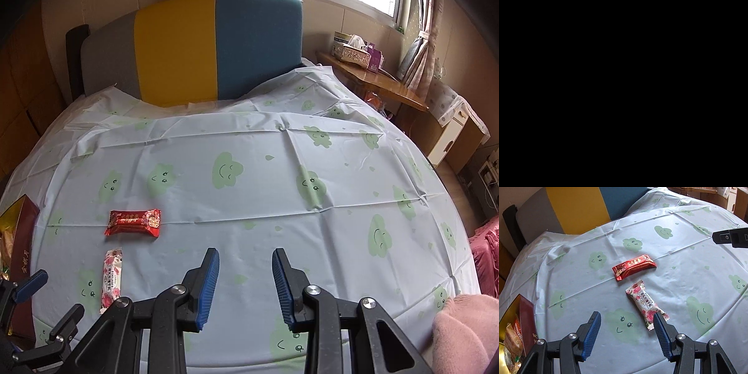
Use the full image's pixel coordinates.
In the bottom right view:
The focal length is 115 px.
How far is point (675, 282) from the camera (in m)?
0.19
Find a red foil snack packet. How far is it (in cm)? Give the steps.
Pixel: (634, 267)
Edge pixels: (614, 274), (652, 260)
Apparent span = sqrt((652 - 614)**2 + (274 - 260)**2) = 40 px
True span ~ 7.7 cm
Depth = focal length * true span / apparent span = 115 * 7.7 / 40 = 22.1 cm
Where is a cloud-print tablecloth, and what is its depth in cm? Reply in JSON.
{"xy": [683, 274], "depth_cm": 19.3}
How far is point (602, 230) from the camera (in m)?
0.34
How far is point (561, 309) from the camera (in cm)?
19.9
